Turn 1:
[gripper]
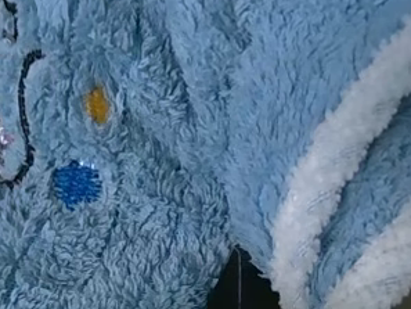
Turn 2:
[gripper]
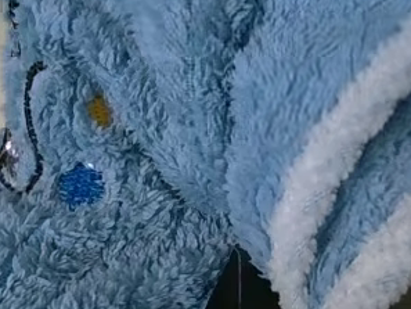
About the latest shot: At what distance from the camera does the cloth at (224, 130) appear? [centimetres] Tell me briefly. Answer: 11.1 cm from the camera.
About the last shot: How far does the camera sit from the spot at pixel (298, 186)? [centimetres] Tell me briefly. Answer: It's 9.0 cm away.
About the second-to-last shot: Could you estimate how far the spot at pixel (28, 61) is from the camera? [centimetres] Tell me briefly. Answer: I'd estimate 13.3 cm.
